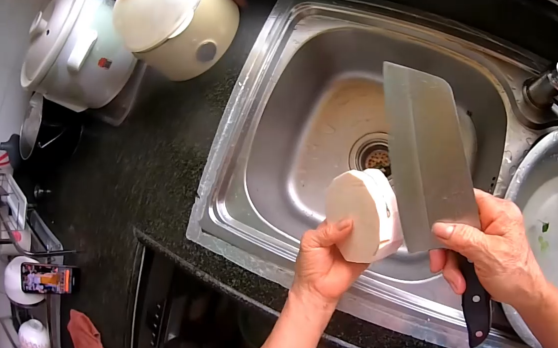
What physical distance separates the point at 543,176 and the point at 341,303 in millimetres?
360

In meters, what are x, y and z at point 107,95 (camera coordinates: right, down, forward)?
(-0.385, -0.172, 0.584)

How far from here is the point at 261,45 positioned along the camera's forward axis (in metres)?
0.465

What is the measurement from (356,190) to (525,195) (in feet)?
0.990

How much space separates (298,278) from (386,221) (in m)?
0.119

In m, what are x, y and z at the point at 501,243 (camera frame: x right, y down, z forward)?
(0.159, 0.050, 0.175)

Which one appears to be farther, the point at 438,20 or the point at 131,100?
the point at 131,100

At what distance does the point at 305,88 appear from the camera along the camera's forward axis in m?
0.538

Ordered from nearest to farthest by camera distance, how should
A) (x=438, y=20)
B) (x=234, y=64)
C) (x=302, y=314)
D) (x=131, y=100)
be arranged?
(x=302, y=314) → (x=438, y=20) → (x=234, y=64) → (x=131, y=100)

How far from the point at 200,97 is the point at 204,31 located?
0.111m

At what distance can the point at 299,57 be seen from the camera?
472 millimetres

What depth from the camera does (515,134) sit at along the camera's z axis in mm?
328

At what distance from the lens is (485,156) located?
0.459 meters

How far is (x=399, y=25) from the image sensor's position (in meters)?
0.399

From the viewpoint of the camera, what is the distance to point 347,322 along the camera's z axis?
372 mm

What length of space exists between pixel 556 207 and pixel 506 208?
0.288 meters

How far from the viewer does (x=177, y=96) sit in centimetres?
51.4

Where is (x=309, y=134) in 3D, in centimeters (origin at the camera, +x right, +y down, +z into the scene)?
(5.8, -7.8, 60.3)

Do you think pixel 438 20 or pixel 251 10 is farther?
pixel 251 10

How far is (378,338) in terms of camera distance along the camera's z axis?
35.4 cm

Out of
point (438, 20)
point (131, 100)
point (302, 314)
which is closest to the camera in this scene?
point (302, 314)

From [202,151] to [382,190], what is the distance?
31.4 centimetres

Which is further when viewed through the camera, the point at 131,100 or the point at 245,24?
the point at 131,100
